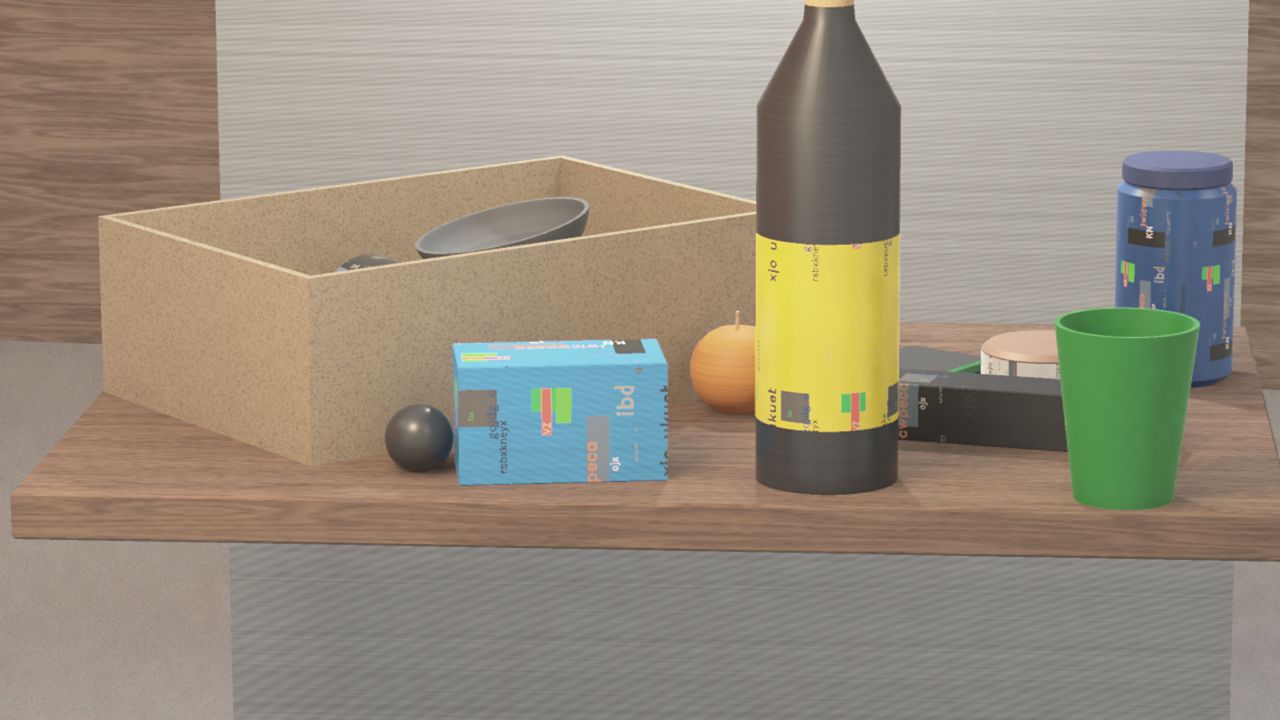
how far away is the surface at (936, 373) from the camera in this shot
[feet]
9.3 ft or so.

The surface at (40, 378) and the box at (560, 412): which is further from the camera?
The surface at (40, 378) sits farther back.

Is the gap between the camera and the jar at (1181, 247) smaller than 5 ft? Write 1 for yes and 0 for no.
0

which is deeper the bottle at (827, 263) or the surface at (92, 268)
Looks like the surface at (92, 268).

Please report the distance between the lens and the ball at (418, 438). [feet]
It's about 8.9 ft away.

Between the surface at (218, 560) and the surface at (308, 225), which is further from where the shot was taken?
The surface at (218, 560) is the farther one.

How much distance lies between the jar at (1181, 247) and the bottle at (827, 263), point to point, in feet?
Straight line: 1.2 ft.

